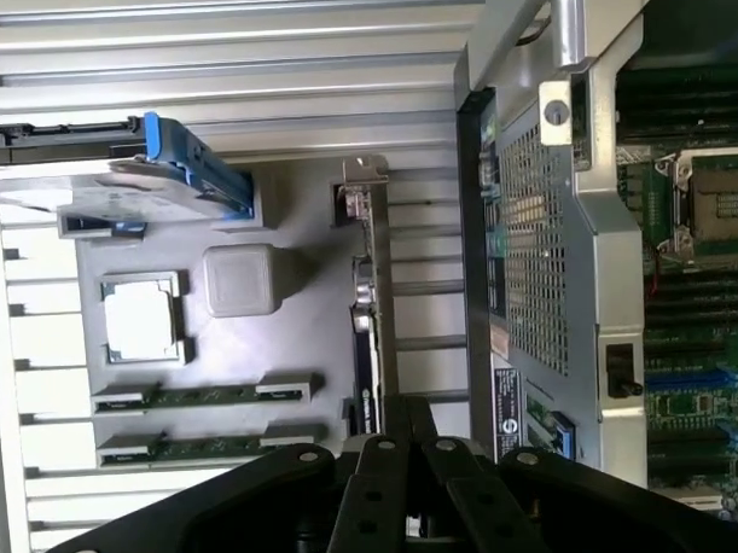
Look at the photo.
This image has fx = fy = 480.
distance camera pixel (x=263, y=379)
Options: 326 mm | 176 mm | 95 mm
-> 326 mm
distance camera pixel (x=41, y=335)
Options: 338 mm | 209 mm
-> 338 mm
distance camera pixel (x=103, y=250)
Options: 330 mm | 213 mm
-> 330 mm
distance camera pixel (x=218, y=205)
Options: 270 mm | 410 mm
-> 270 mm
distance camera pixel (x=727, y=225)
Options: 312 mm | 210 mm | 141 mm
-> 312 mm
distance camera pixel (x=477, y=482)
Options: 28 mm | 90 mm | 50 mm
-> 90 mm
